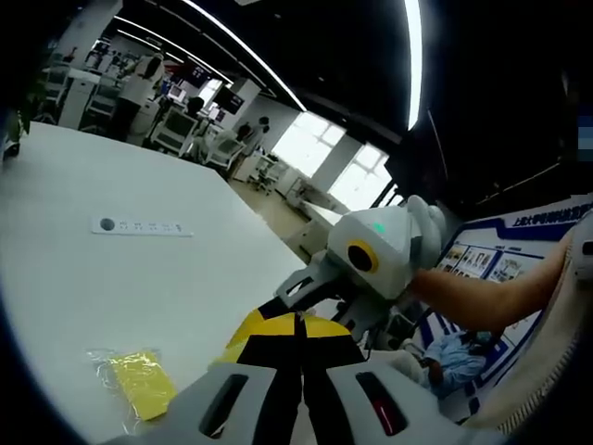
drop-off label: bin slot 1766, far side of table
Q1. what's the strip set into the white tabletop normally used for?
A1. It's used to plug in and power electrical devices.

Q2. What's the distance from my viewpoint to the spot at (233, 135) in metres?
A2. The camera is 2.61 m from the spot at (233, 135).

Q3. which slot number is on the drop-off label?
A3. slot 1766

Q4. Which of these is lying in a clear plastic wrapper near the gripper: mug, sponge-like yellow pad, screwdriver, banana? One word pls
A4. pad

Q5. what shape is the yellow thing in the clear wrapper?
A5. It's roughly a flat rectangle.

